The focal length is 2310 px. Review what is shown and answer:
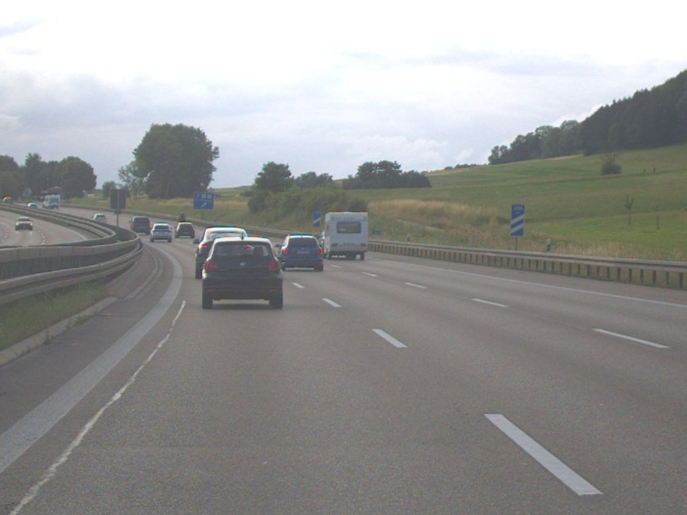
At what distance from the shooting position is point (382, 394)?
21550 mm

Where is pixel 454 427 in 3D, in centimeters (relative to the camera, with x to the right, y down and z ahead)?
(86, 131, 1795)

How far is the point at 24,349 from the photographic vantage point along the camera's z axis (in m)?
27.6

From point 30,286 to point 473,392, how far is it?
11831 mm

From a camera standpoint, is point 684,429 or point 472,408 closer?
point 684,429

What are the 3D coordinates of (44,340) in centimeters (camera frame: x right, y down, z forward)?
(-382, 106, 2955)

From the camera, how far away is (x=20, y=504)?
1273cm

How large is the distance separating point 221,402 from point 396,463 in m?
5.33

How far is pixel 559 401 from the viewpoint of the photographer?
20.6 metres

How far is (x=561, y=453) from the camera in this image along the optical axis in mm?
15801

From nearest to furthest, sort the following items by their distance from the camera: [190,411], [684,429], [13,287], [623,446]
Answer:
[623,446] < [684,429] < [190,411] < [13,287]

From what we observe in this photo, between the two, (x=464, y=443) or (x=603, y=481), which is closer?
(x=603, y=481)

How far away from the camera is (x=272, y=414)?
63.1 feet

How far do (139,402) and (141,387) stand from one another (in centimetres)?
211

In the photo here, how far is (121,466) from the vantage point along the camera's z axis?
1492 cm

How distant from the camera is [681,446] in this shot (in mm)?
16669

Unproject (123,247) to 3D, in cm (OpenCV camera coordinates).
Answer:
(-545, -26, 5714)

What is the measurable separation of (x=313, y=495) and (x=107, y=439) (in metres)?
3.83

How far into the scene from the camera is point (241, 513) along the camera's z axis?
1249 cm

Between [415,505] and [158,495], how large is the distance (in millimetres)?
1541

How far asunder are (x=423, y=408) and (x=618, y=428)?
2.59 m

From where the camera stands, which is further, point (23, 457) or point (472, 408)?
point (472, 408)

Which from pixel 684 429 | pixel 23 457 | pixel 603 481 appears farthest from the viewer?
pixel 684 429
